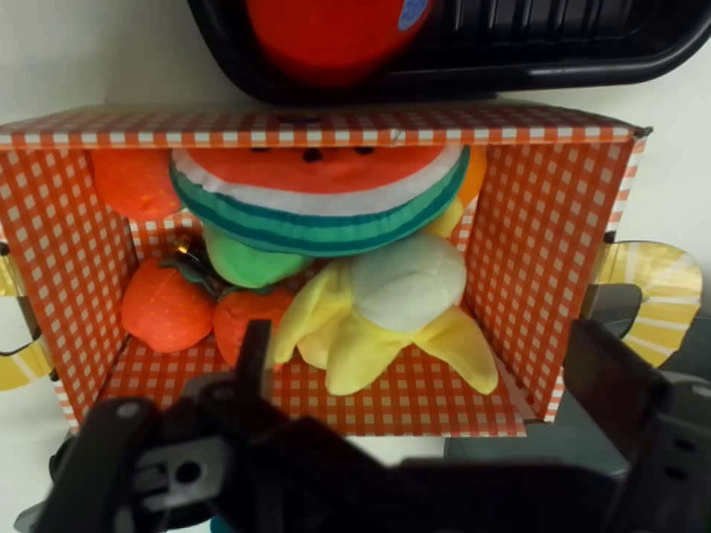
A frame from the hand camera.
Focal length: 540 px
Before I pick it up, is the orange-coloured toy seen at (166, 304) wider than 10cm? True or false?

False.

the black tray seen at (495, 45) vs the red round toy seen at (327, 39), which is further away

The black tray.

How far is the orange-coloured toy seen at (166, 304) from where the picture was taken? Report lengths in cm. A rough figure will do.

About 31cm.

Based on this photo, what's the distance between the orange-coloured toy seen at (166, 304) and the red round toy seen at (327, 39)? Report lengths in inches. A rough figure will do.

About 7in.

